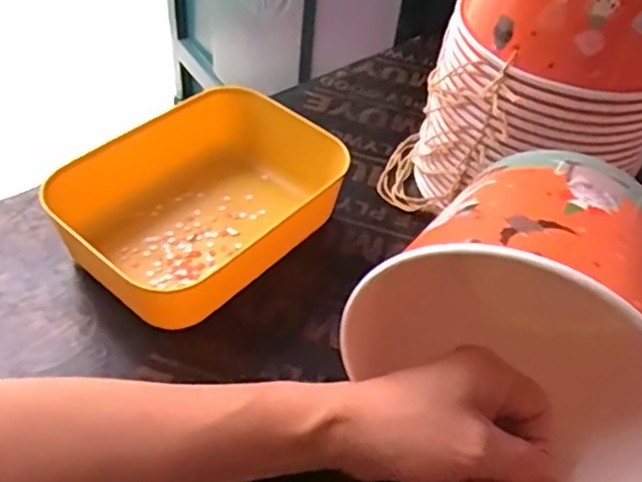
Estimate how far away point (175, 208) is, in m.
0.422
